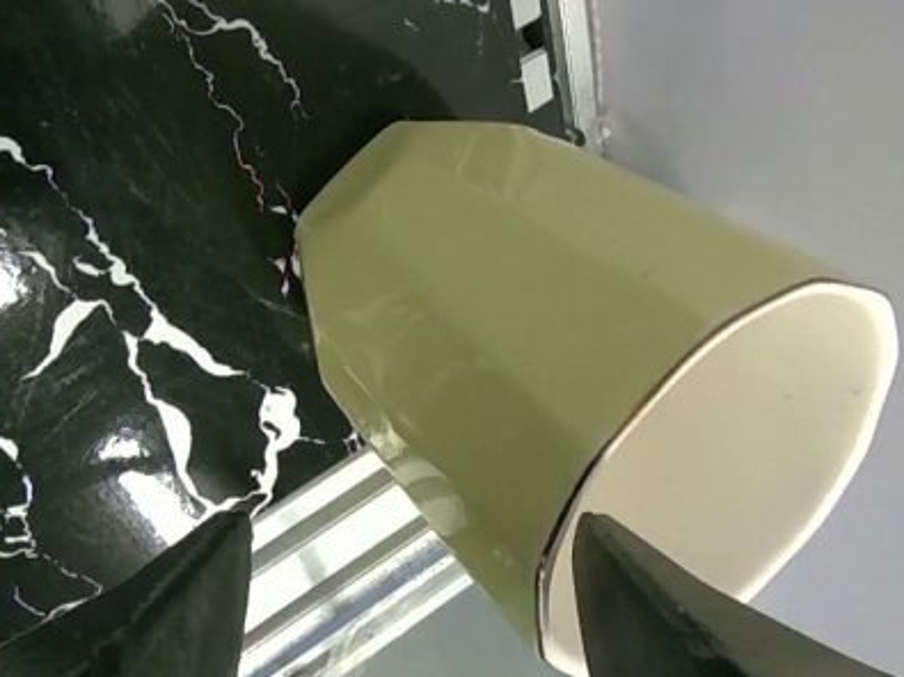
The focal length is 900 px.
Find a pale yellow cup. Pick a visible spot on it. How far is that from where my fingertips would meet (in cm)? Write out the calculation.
Where the fingertips would meet: at (408, 529), depth ≈ 14.9 cm
Pale yellow cup: at (554, 339), depth ≈ 13.5 cm
Ahead = object depth - fingertip depth = 13.5 - 14.9 = -1.4 cm
Right of the fingertips ≈ 2.2 cm
Down from the fingertips ≈ -3.0 cm
Straight-line distance = √(ahead² + right² + down²) = √((-1.4)² + 2.2² + (-3.0)²) = 4.0 cm
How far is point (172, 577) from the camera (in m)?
0.110
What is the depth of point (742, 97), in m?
0.252
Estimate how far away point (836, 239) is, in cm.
25.4
